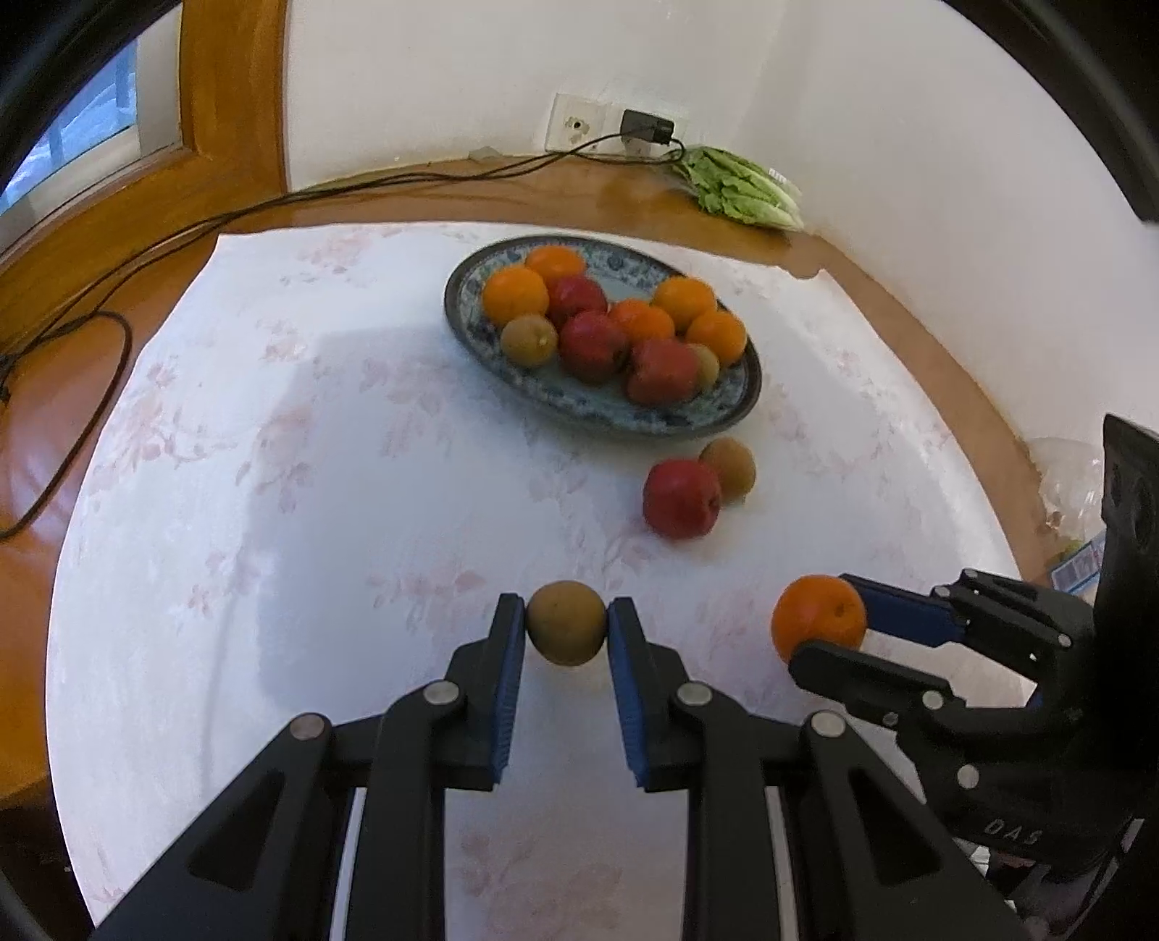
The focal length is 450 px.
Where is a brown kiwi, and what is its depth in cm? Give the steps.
Position in the image: (566, 623)
Opposite edges: (566, 580), (566, 667)
Size in pixels = 667 - 580 = 87 px
Actual size ≈ 2.4 cm
Depth = focal length * actual size / size in pixels = 450 * 2.4 / 87 = 12.4 cm
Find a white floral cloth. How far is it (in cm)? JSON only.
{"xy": [254, 471], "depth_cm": 14.9}
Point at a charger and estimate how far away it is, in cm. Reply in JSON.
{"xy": [649, 127], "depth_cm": 43.9}
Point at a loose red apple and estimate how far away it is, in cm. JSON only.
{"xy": [681, 498], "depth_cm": 15.7}
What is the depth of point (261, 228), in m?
0.27
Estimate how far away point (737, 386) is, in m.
0.22
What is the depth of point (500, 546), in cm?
15.8
